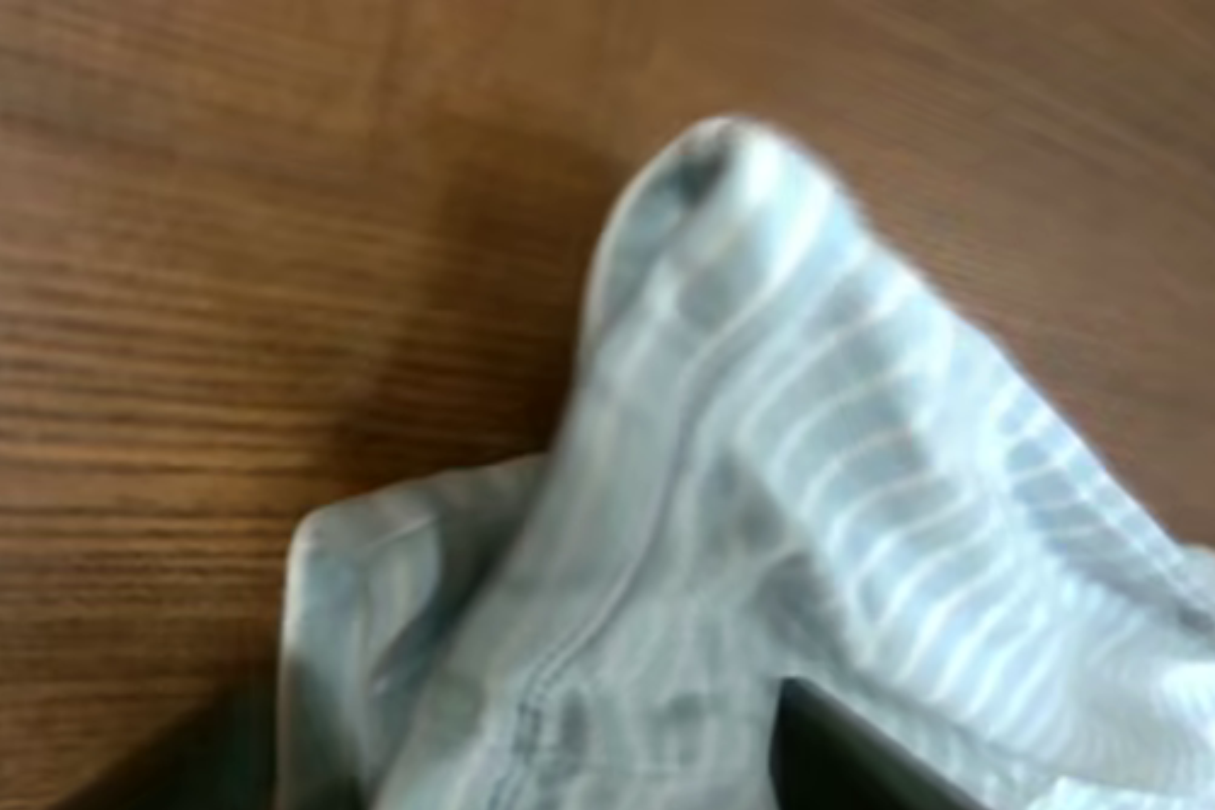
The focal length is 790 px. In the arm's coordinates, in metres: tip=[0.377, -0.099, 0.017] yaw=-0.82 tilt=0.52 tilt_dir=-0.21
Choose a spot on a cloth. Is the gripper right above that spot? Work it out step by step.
Cloth: at (767, 486)
Going straight down, the gripper lands at: (441, 631)
Error right in the picture ~ 0.060 m
Error up in the picture ~ 0.018 m
Picture right, in the arm's axes = (cos(yaw), sin(yaw)) = (cos(-0.82), sin(-0.82)) = (0.682, -0.731)
Picture up, in the arm's axes = (-sin(yaw), cos(yaw)) = (0.731, 0.682)
Move = error right * picture right + error up * picture up = 0.060 * (0.682, -0.731) + 0.018 * (0.731, 0.682) = (0.054, -0.032) m
New position = tip + move = (0.377, -0.099) + (0.054, -0.032) = (0.431, -0.131) m
Length of the move = sqrt(0.054**2 + (-0.032)**2) = 0.063 m
Lined up (within 0.02 m)? 0.063 >= 0.02, so no
